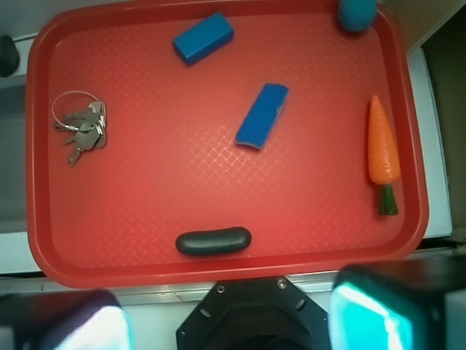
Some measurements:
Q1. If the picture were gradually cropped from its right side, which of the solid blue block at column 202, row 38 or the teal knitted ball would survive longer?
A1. the solid blue block

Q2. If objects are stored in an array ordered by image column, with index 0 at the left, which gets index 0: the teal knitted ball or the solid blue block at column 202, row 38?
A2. the solid blue block

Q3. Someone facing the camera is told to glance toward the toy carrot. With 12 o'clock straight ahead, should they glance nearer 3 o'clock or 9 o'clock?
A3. 9 o'clock

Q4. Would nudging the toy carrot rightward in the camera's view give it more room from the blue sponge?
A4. yes

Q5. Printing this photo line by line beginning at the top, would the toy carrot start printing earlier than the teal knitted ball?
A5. no

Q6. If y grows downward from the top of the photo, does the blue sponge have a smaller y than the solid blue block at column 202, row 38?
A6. no

